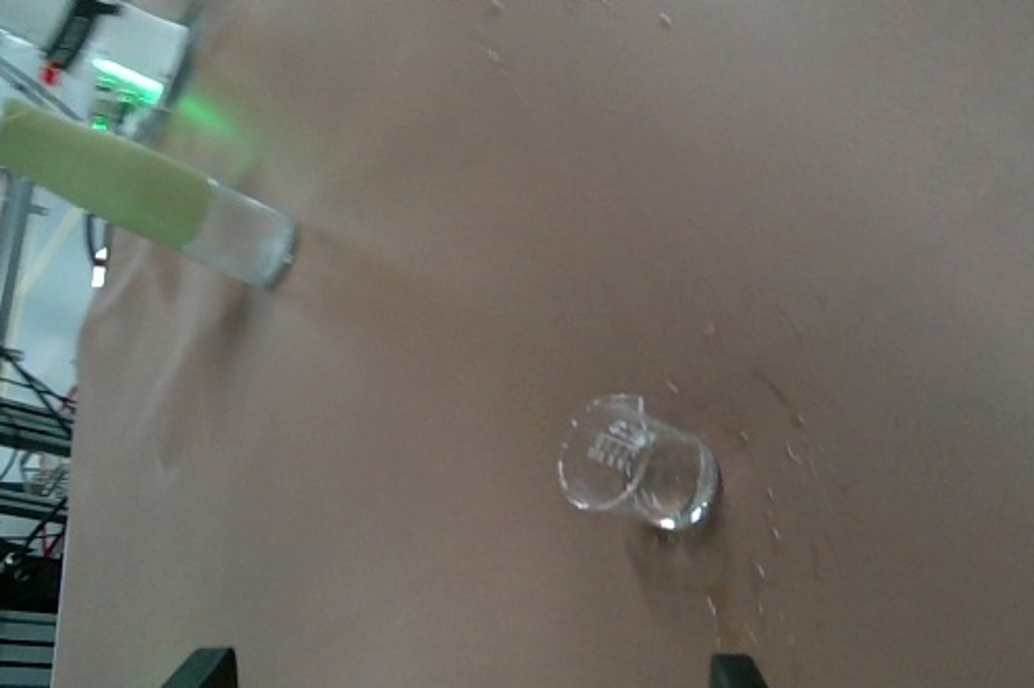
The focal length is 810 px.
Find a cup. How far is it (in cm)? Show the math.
Pixel: (627, 462)
Edges: (628, 514), (651, 419)
Span in pixels = √((651 − 628)² + (514 − 419)²) = 98 px
Real span ≈ 4.7 cm
Distance = focal length × real span / span in pixels = 810 × 4.7 / 98 = 38.8 cm
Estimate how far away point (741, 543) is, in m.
0.342
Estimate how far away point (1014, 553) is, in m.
0.273
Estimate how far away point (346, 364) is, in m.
0.600
